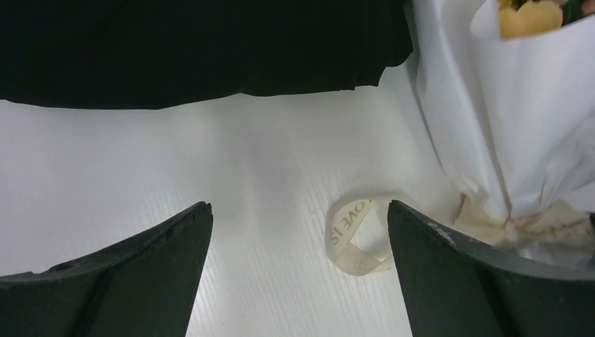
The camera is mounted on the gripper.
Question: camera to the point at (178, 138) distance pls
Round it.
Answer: Roughly 9 inches from the viewpoint.

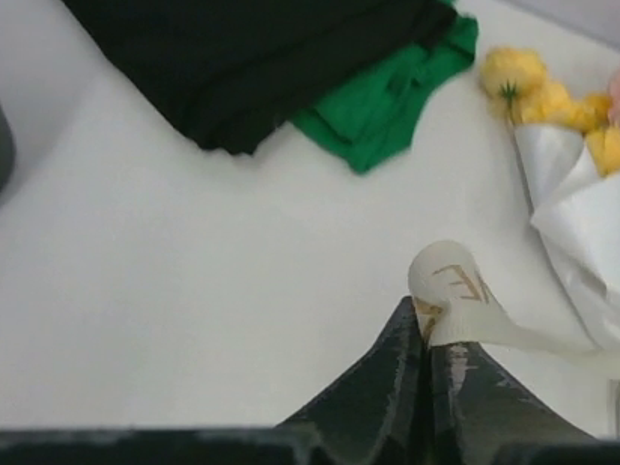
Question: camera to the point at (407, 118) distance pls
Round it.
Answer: Roughly 19 inches from the viewpoint.

